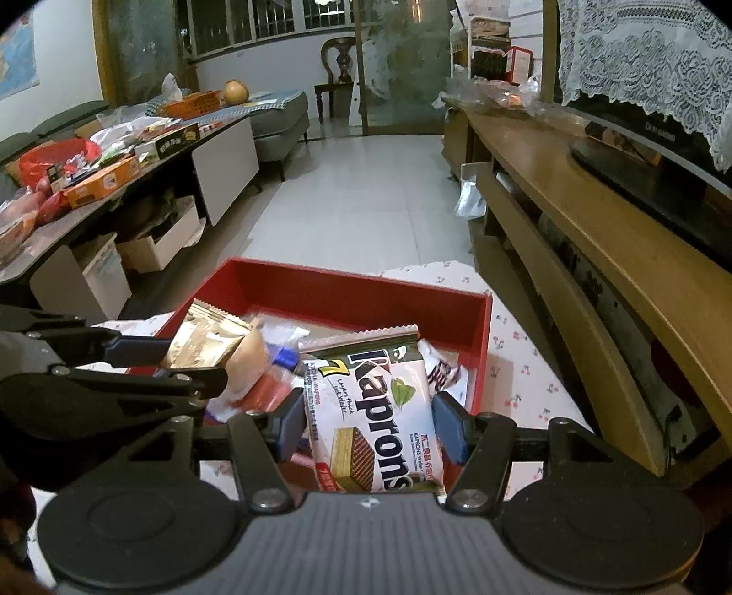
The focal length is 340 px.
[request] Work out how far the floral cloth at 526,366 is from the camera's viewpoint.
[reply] 317 millimetres.
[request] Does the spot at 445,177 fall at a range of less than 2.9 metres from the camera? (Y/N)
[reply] Y.
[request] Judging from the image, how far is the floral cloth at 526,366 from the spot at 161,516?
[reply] 336 millimetres.
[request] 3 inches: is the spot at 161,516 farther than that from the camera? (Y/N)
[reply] N.
